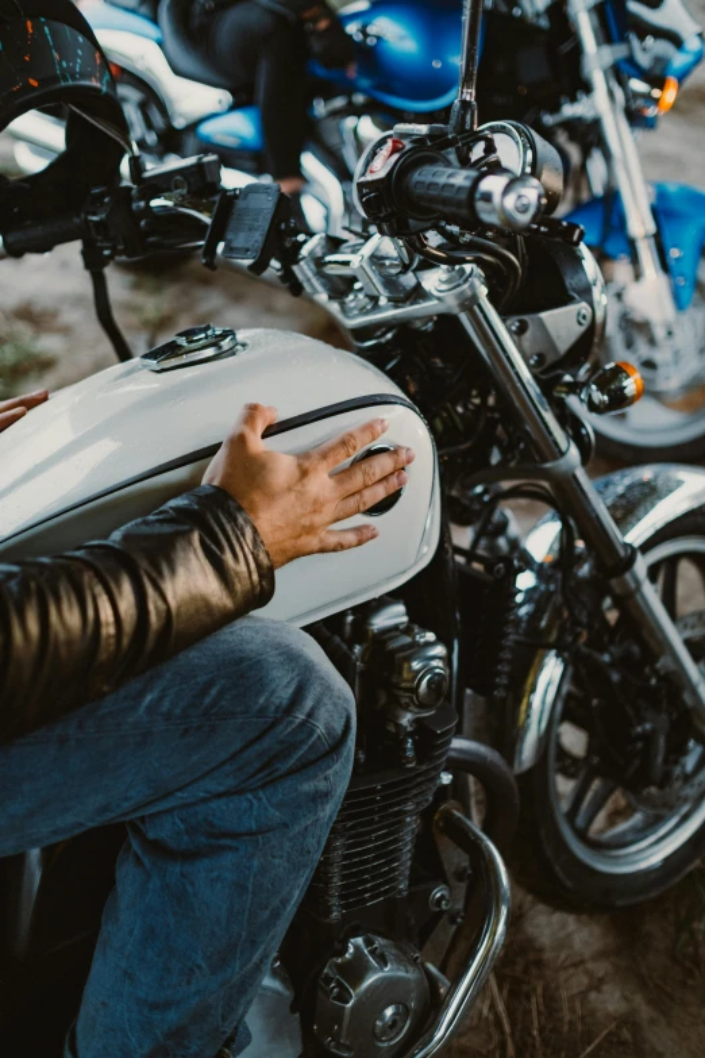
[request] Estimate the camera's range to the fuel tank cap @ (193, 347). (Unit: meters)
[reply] 1.35
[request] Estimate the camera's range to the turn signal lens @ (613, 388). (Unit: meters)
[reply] 1.52
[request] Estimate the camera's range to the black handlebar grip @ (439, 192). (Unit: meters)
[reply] 1.16
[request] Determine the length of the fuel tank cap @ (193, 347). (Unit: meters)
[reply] 0.10
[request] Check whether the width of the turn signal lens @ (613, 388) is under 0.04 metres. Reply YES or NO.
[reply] NO
